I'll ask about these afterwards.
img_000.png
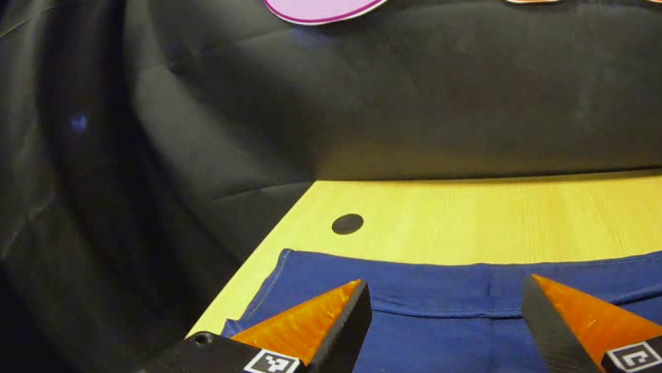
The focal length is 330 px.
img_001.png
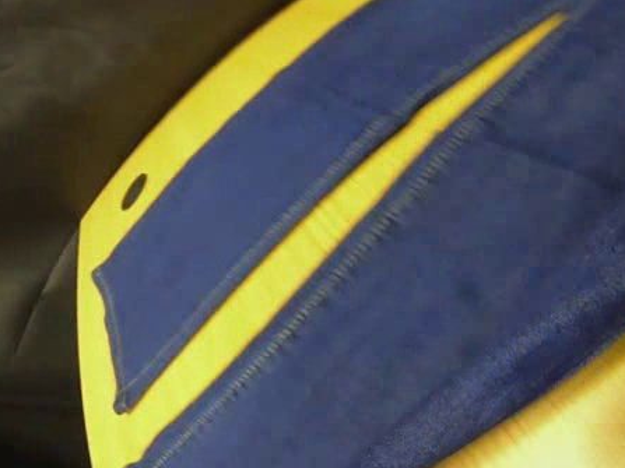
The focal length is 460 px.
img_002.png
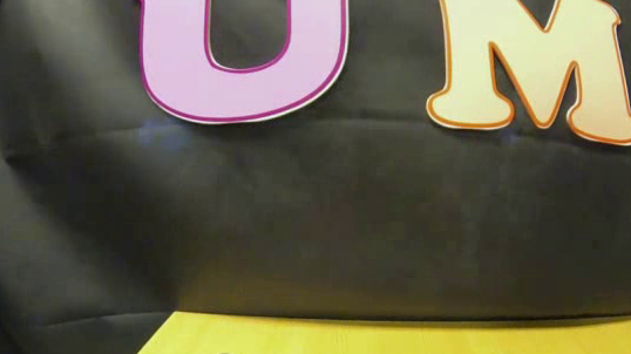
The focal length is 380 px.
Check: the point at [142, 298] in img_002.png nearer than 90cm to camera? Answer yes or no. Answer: yes
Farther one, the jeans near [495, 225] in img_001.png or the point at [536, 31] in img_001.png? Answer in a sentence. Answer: Of the jeans near [495, 225] in img_001.png and the point at [536, 31] in img_001.png, the more distant from the viewpoint is the point at [536, 31] in img_001.png.
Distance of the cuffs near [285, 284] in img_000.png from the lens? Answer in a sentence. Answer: Judging by eye, the cuffs near [285, 284] in img_000.png is 46.2cm from the camera.
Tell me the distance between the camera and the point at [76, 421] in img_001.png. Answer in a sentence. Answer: The camera is separated from the point at [76, 421] in img_001.png by 70.2cm.
